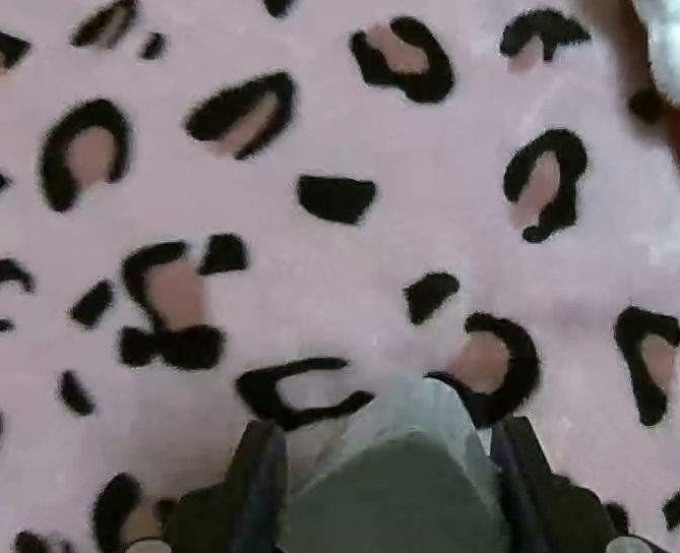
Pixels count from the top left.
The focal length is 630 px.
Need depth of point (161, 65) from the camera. Roughly 172 mm from the viewpoint.
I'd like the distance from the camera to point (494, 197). I'd estimate 165 mm.
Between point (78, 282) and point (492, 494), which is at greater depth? Farther: point (78, 282)
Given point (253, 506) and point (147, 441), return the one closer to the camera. Point (253, 506) sits closer.
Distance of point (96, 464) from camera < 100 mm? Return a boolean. False
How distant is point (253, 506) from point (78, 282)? My estimate is 97 mm.
